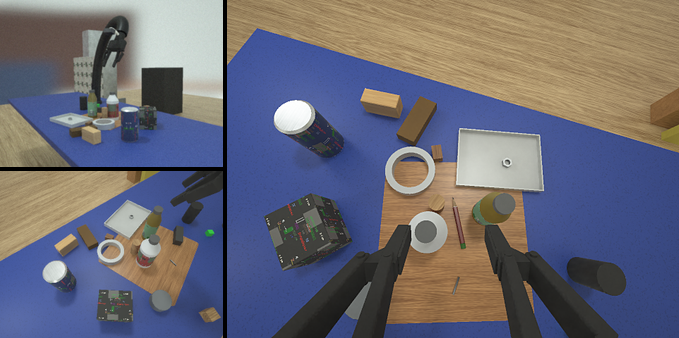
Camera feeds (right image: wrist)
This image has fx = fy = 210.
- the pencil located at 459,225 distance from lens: 16 in
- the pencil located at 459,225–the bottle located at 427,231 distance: 6 in
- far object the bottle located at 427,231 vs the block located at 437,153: the block
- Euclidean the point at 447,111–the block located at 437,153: 5 in
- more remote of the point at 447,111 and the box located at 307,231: the point at 447,111
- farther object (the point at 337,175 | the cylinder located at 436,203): the point at 337,175
